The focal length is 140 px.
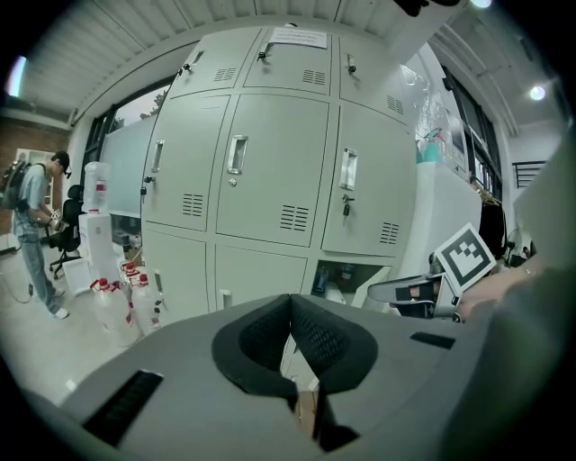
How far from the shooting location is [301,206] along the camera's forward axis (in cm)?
34.8

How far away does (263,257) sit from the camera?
0.367m

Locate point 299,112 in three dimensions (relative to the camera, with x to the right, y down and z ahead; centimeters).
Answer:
(2.9, -32.3, 31.0)

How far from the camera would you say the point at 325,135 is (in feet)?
1.052

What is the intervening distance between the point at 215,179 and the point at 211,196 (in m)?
0.048

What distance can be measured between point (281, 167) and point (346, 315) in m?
0.341

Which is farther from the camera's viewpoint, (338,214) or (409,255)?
(409,255)

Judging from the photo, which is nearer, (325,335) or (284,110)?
(325,335)

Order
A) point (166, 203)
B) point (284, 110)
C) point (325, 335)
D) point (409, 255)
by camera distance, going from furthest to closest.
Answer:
1. point (409, 255)
2. point (166, 203)
3. point (284, 110)
4. point (325, 335)

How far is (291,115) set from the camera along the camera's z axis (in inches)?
12.25

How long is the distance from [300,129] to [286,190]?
0.175 meters

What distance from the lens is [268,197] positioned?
34.3 cm

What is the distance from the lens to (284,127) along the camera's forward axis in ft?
1.037

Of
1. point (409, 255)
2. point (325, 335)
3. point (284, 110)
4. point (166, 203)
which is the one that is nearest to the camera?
point (325, 335)

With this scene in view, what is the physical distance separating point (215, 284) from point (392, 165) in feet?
2.164

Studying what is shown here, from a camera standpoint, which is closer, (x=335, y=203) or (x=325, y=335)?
(x=325, y=335)

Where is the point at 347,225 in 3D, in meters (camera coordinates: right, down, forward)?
(0.158, -0.010, 0.347)

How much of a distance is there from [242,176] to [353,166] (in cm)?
29.4

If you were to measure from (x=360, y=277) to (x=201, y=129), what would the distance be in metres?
0.859

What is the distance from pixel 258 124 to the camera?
1.027 feet

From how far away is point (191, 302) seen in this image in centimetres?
39.4

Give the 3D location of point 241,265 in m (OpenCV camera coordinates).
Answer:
(-0.134, 0.103, 0.370)

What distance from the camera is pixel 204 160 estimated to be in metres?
0.323
